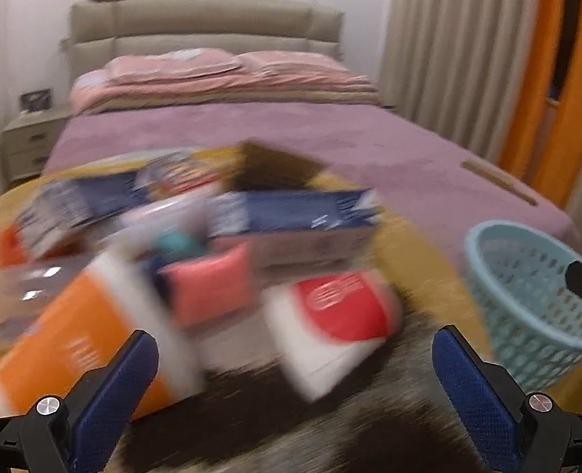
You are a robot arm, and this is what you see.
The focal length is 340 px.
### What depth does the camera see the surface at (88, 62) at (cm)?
163.9 centimeters

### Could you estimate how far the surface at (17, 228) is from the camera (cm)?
19.7 centimeters

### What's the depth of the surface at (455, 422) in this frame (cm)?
17.6 centimeters

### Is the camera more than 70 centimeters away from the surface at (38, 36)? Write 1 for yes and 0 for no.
1

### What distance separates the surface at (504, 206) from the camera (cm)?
93.9 centimeters

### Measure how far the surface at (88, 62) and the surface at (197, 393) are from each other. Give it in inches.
86.8 inches

